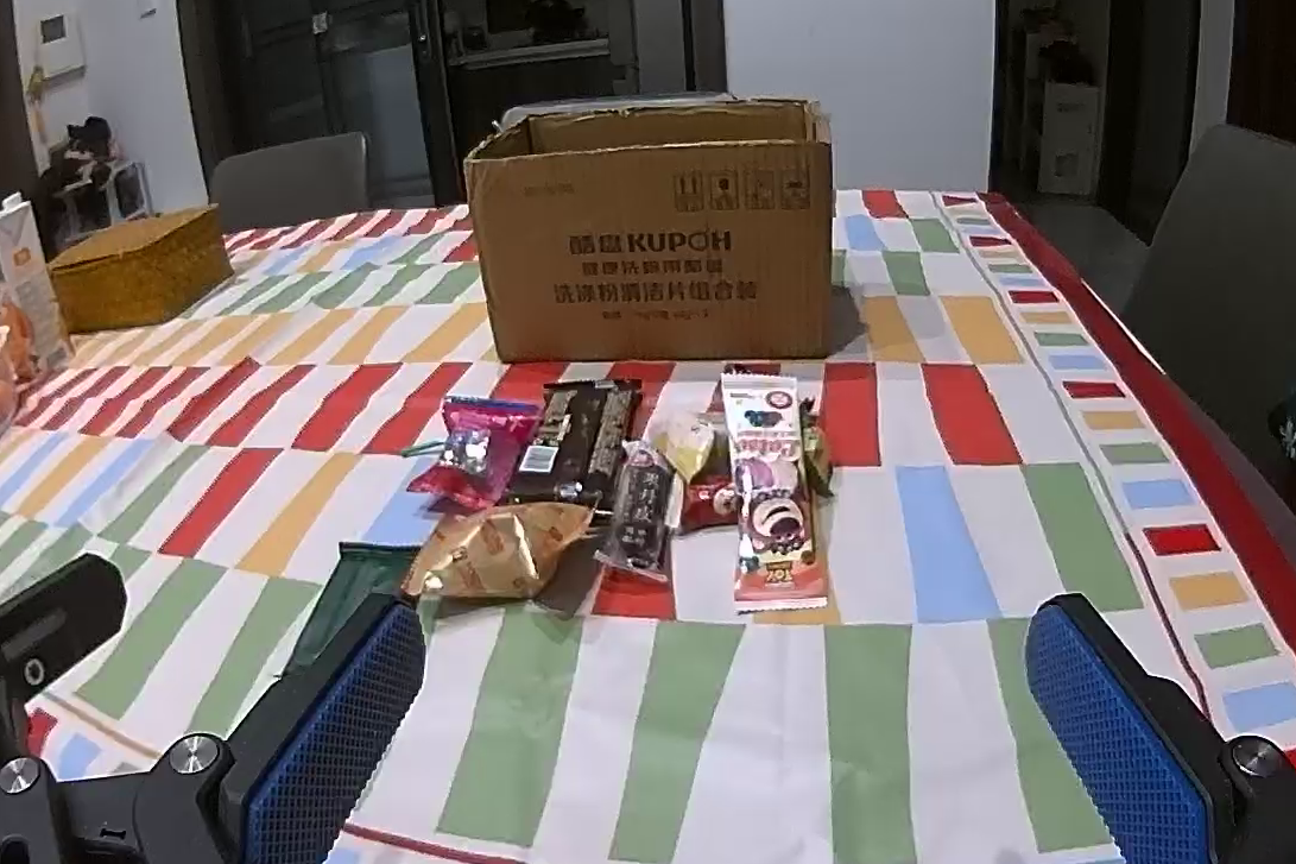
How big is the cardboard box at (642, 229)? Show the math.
Real span ≈ 23.3 cm
Opposite edges: (474, 232), (830, 227)
Apparent span = √((830 − 474)² + (232 − 227)²) = 356 px
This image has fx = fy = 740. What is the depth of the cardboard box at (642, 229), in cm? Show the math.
Distance from the camera = focal length × real span / apparent span = 740 × 23.3 / 356 = 48.4 cm
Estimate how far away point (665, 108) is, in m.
0.557
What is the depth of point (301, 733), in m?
0.067
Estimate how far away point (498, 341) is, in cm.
50.6
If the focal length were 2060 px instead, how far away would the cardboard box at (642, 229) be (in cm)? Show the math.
Distance from the camera = focal length × real span / apparent span = 2060 × 23.3 / 356 = 134.8 cm
